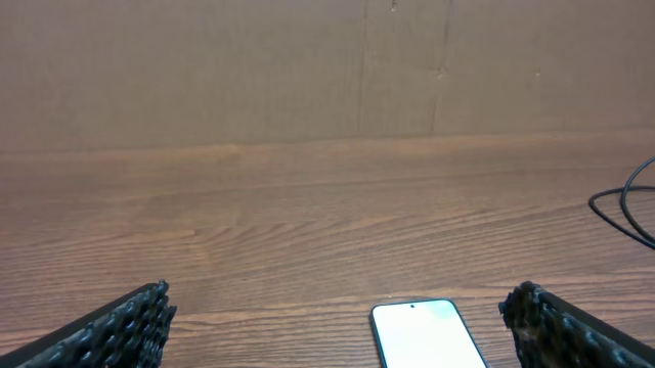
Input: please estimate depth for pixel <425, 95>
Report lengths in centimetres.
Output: The camera is 61.2 centimetres from pixel <425, 95>.
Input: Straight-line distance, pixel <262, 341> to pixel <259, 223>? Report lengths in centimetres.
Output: 16.0 centimetres or so.
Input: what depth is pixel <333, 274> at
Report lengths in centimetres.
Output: About 33.0 centimetres.
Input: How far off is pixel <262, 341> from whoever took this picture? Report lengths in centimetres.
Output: Looks like 26.6 centimetres.
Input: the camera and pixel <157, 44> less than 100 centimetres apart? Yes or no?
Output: yes
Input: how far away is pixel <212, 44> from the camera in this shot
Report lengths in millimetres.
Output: I'd estimate 523 millimetres.
